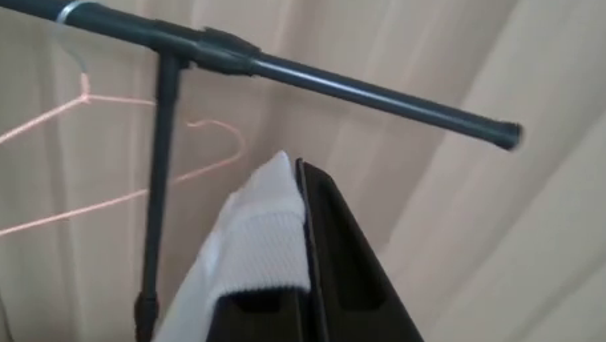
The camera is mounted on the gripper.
### Relative to the camera, is point <455, 252> farther off than point <63, 91>?
Yes.

### What's the camera depth reading for point <436, 156> (centimeters)?
70.3 cm.

### How far back from the lens is point <32, 232> (centimeters)?
88.8 cm.

